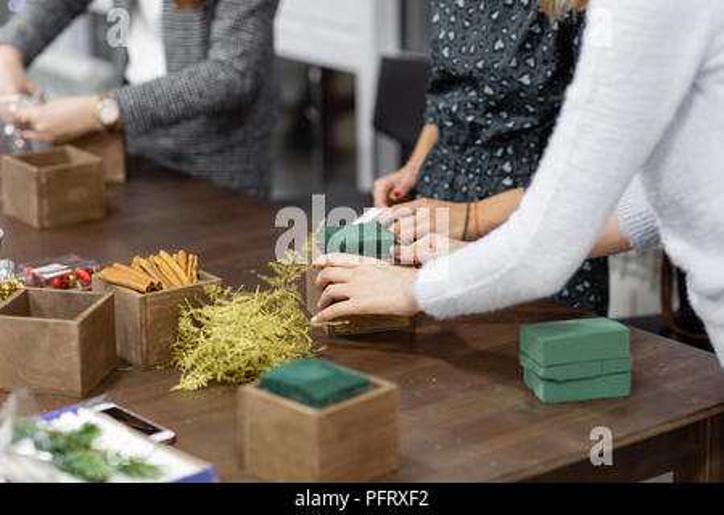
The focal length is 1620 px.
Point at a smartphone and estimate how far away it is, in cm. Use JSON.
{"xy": [137, 422], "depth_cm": 158.1}
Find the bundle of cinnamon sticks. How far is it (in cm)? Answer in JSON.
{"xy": [155, 272], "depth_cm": 176.3}
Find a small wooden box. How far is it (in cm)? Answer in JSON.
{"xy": [319, 436], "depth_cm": 142.5}
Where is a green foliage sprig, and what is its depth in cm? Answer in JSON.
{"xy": [243, 330], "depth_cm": 167.9}
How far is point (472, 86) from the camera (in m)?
2.19
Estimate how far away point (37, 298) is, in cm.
172.8
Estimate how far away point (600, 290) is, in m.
2.17
